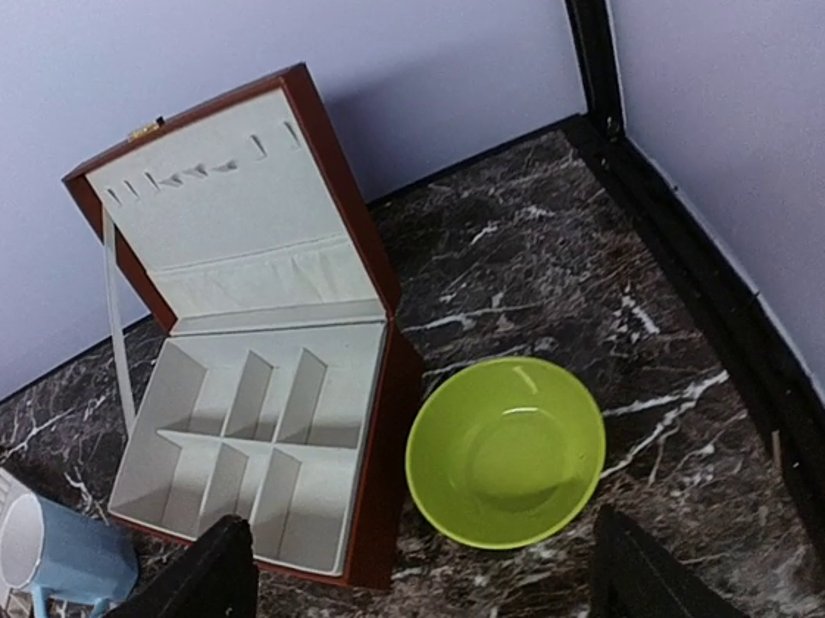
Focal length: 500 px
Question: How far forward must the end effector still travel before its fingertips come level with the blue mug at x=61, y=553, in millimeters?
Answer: ~99 millimeters

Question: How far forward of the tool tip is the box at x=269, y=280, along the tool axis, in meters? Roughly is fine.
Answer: ~0.27 meters

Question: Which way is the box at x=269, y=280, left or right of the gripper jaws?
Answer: Left

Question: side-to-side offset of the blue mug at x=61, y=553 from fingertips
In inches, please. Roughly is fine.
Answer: Left by 11 inches

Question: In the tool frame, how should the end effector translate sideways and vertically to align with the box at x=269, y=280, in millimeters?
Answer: Left by 114 millimeters, down by 63 millimeters

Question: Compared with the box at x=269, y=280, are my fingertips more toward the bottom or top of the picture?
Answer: Bottom

